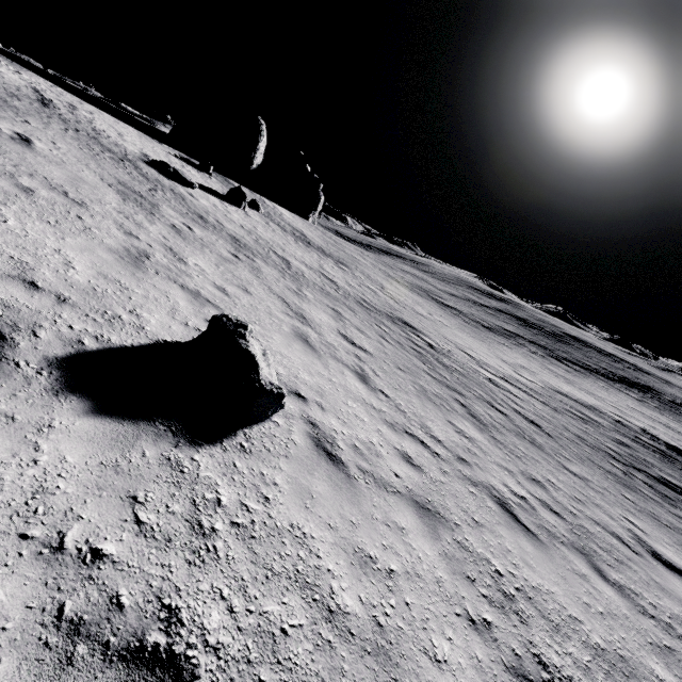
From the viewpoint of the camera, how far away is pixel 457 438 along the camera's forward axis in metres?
8.55

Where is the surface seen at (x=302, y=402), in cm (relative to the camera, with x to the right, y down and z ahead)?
(-68, 107, 597)

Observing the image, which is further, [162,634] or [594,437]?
[594,437]

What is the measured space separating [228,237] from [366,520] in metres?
12.9

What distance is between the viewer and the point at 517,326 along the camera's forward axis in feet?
152

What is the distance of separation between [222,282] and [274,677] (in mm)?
8035

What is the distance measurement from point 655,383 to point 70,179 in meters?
59.9

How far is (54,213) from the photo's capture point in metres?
6.79

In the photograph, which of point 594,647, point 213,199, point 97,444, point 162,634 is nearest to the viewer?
point 162,634

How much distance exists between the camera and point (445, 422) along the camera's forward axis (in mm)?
9117

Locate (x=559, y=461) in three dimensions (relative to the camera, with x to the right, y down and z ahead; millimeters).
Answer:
(7164, 3957, 11156)

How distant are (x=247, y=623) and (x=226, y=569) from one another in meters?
0.43

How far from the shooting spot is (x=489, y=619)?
404 centimetres

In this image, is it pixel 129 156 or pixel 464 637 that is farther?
pixel 129 156

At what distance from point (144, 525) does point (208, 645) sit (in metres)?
1.01

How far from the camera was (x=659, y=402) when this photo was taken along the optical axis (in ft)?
115

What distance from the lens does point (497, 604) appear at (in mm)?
4312

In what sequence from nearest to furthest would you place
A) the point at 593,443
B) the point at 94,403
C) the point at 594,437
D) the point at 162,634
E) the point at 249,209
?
the point at 162,634 → the point at 94,403 → the point at 593,443 → the point at 594,437 → the point at 249,209

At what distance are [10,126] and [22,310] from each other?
983 centimetres

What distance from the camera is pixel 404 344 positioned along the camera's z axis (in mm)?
14992

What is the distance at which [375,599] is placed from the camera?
3.43 m

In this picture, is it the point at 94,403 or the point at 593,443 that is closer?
the point at 94,403

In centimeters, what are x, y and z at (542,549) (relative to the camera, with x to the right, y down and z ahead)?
(360, 372, 608)
